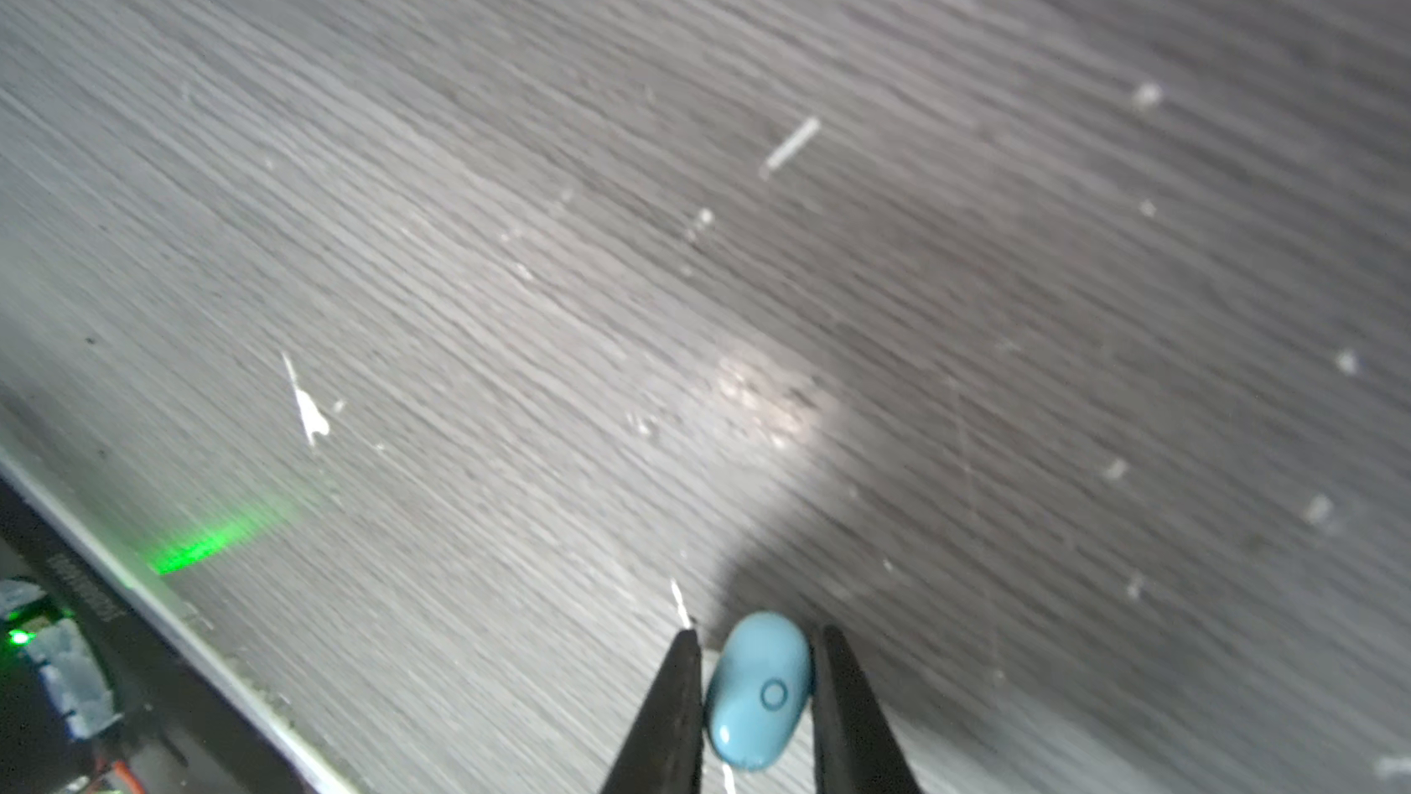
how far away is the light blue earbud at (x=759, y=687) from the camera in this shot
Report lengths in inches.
3.3 inches
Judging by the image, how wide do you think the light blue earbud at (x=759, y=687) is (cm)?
1.4 centimetres
